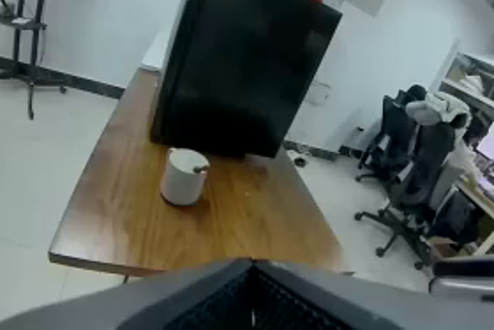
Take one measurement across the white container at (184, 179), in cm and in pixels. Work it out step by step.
Real span ≈ 8.2 cm
Edges: (163, 172), (204, 183)
Apparent span = sqrt((204 - 163)^2 + (183 - 172)^2) = 42 px
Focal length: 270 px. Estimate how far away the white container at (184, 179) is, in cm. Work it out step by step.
Distance = focal length * real span / apparent span = 270 * 8.2 / 42 = 52.7 cm
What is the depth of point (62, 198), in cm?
122.0
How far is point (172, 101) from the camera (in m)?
0.647
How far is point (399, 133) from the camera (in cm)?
238.8
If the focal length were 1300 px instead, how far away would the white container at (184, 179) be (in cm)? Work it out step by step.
Distance = focal length * real span / apparent span = 1300 * 8.2 / 42 = 253.8 cm
